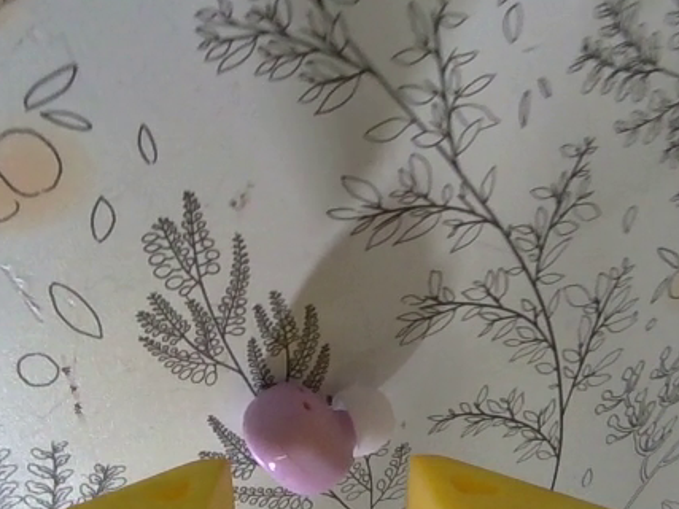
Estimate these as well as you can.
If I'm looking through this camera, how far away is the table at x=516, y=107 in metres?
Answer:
0.099
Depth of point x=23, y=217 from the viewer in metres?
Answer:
0.078
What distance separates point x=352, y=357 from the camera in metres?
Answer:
0.112
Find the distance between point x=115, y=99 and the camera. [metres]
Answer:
0.076
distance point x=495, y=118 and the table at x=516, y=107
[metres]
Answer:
0.004
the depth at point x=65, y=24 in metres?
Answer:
0.070
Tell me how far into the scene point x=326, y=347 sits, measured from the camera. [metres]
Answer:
0.108
